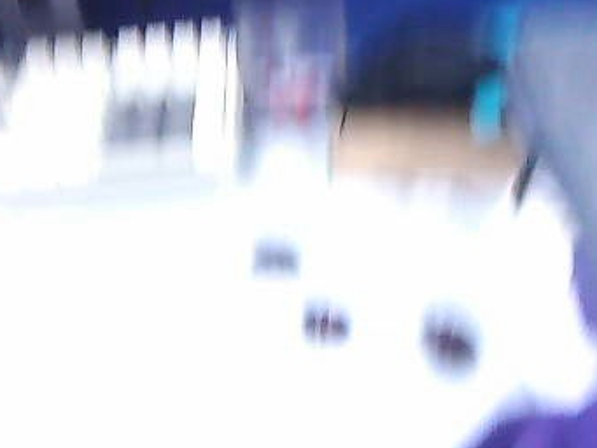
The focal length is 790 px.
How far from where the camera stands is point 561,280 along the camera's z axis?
0.33m

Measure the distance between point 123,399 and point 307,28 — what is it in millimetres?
343

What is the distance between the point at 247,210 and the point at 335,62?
171 mm

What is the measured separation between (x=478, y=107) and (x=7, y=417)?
31.4 centimetres

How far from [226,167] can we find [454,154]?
143 millimetres

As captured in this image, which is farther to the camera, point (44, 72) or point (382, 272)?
point (44, 72)

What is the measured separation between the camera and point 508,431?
27.7 cm

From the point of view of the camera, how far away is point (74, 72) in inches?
22.60

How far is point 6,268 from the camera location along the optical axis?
0.46 m

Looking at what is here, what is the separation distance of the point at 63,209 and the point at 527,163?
0.29 m

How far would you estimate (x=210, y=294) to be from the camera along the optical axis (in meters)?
0.42

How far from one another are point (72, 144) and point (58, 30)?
0.16 m

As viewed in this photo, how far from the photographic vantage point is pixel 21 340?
404 millimetres

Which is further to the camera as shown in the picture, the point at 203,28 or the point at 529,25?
the point at 203,28

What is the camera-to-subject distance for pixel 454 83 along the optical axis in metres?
0.49

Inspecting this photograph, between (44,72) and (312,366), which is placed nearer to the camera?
(312,366)

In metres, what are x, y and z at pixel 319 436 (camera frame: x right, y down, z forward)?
(0.009, 0.087, 0.328)

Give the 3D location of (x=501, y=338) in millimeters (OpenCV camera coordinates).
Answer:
(95, 54, 367)

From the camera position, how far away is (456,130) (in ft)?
1.64

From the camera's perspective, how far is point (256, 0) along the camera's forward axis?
24.16 inches

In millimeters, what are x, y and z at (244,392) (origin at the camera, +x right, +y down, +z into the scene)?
(-24, 74, 355)
